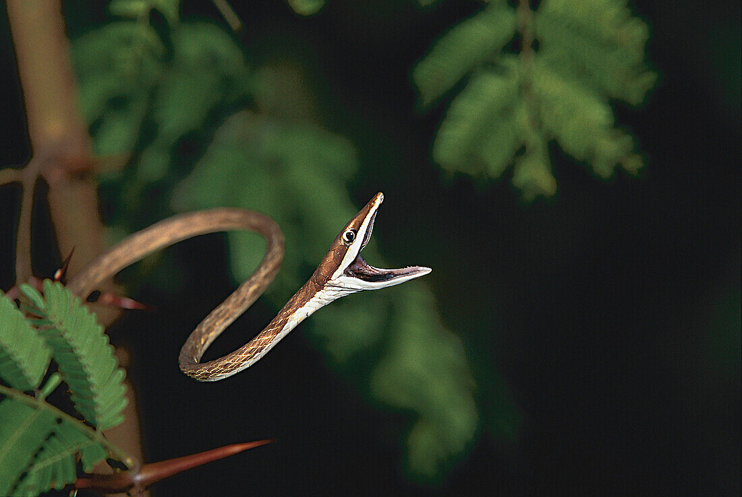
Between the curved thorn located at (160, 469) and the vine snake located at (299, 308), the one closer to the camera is the curved thorn.
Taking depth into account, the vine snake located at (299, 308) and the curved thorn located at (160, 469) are 2.7 inches apart.
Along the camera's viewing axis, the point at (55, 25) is 10.2 inches out.
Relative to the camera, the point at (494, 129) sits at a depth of 11.4 inches.
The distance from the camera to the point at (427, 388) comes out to 13.5 inches.
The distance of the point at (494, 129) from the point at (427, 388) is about 4.5 inches.
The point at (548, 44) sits 10.8 inches from the camera.
